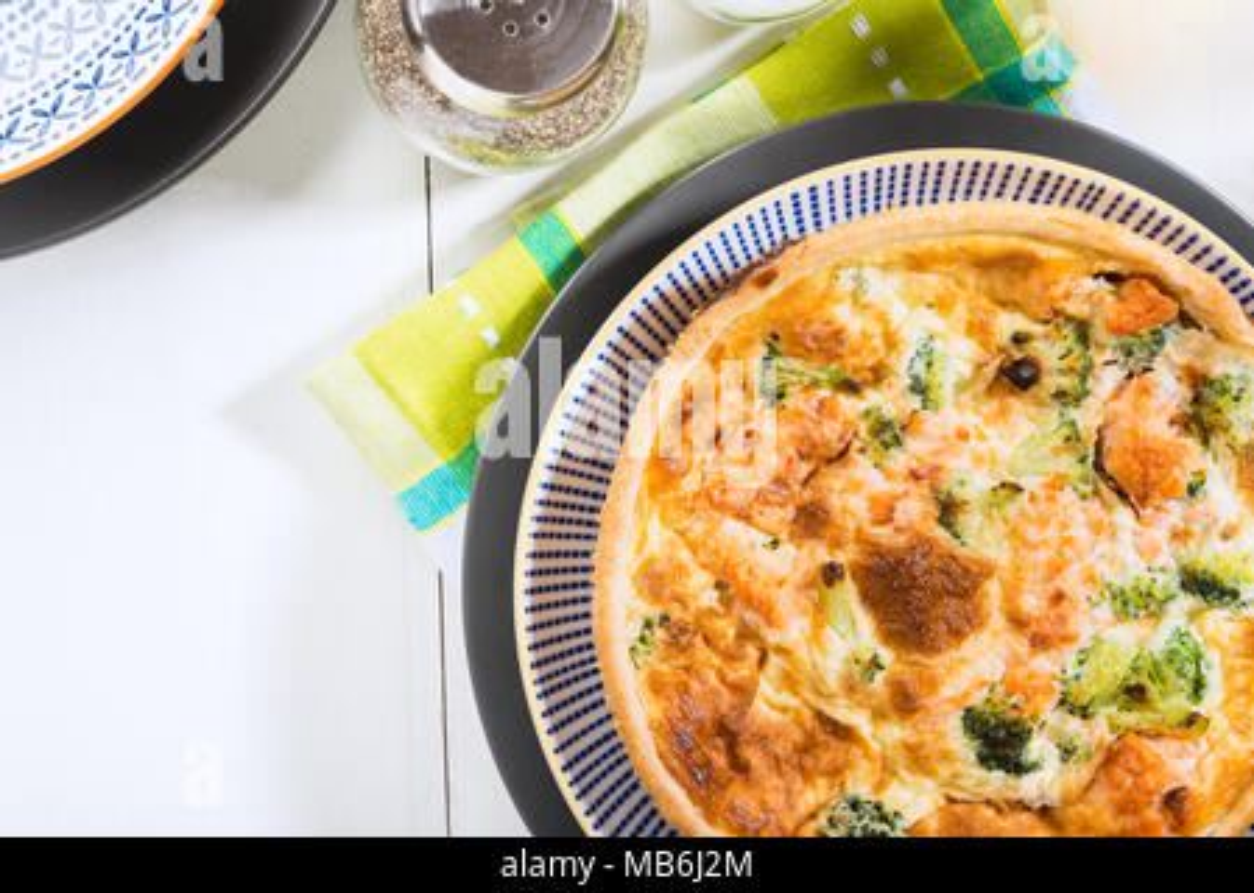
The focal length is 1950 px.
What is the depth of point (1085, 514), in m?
0.560
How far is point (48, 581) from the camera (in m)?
0.654
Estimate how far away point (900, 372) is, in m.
0.564
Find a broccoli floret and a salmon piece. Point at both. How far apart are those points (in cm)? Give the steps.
Broccoli floret: pixel (1140, 685), depth: about 56.4 cm
Salmon piece: pixel (1138, 793), depth: about 55.7 cm
Offset in the image plane: about 3.0 cm
Depth offset = 56.4 - 55.7 = 0.7 cm
Total distance = sqrt(offset in the image plane^2 + depth offset^2) = sqrt(3.0^2 + 0.7^2) = 3.1 cm
